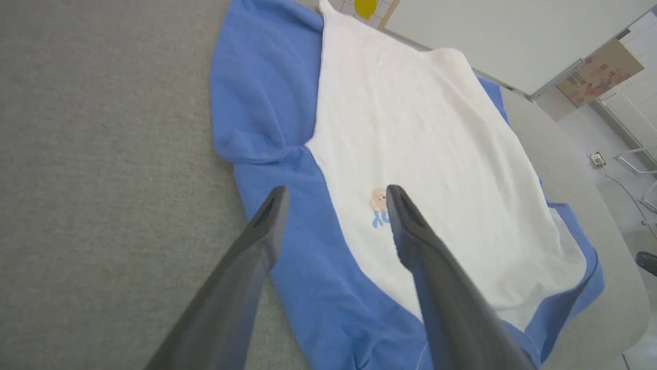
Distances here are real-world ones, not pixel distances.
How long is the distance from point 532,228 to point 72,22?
464 mm

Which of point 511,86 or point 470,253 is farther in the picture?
point 511,86

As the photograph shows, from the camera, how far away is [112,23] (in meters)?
0.19

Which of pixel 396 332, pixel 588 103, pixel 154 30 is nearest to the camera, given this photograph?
pixel 396 332

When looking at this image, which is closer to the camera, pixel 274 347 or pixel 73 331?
pixel 73 331

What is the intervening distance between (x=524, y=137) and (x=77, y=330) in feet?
1.72

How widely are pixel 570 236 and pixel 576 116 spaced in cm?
220.8

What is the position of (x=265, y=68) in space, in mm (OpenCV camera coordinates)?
(-55, -96, 224)

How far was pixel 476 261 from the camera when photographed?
233 millimetres

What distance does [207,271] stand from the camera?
14.8cm

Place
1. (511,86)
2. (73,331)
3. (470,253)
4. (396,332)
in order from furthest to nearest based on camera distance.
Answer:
(511,86) > (470,253) > (396,332) > (73,331)

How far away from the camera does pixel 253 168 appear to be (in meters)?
0.18

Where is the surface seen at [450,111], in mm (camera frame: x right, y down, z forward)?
(158, -83, 319)

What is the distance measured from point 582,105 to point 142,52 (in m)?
2.91

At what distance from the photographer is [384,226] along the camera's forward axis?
8.04 inches

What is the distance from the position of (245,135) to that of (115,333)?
5.37 inches

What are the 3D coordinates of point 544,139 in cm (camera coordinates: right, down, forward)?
(38.0, -6.5, 42.8)

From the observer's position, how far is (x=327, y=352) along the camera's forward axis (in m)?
0.15

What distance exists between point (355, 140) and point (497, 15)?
1.27 m

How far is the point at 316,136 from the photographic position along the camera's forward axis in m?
0.21

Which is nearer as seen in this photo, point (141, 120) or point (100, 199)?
point (100, 199)

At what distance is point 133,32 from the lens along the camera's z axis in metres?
0.19

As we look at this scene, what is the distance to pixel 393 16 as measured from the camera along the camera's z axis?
1039 millimetres
